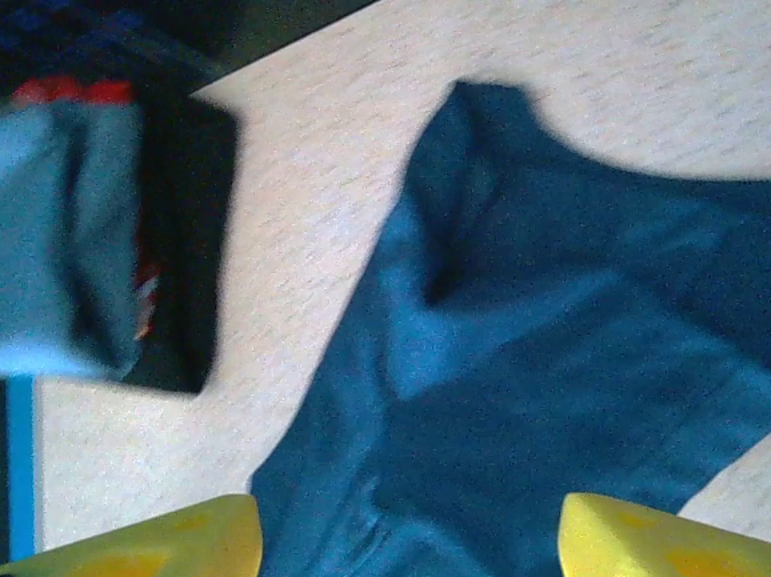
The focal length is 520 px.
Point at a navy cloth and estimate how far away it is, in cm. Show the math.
Pixel: (566, 323)
Endpoints: (340, 322), (692, 495)
Size in pixels = √((692 − 340)² + (495 − 322)²) = 392 px
Real size ≈ 22.2 cm
Distance = focal length × real size / size in pixels = 520 × 22.2 / 392 = 29.4 cm
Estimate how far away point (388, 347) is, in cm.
31.1
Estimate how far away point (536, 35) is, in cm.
28.7
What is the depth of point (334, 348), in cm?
35.4
